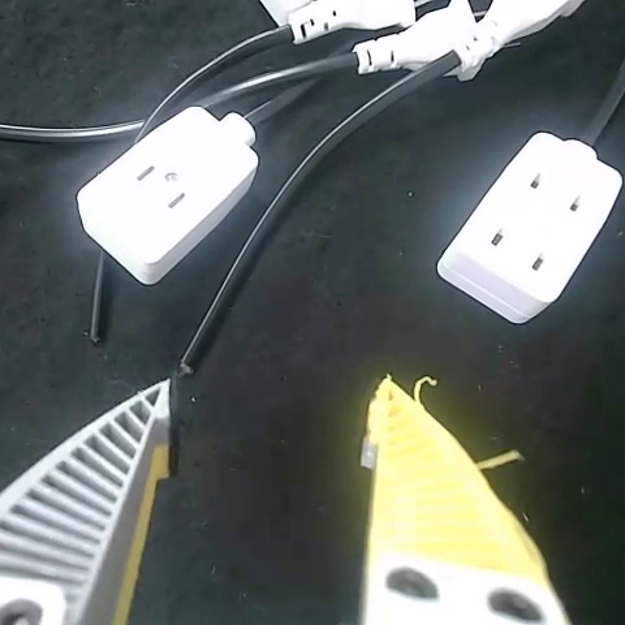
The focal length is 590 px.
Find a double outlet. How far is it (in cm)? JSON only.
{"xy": [531, 225], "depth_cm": 15.5}
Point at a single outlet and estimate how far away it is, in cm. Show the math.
Pixel: (168, 194)
Opposite edges: (104, 250), (244, 117)
Span in pixels = √((244 − 104)² + (250 − 117)²) = 193 px
Real span ≈ 5.7 cm
Depth = focal length × real span ÷ span in pixels = 590 × 5.7 ÷ 193 = 17.4 cm
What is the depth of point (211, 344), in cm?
17.3
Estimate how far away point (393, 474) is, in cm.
9.8
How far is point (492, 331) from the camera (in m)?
0.17
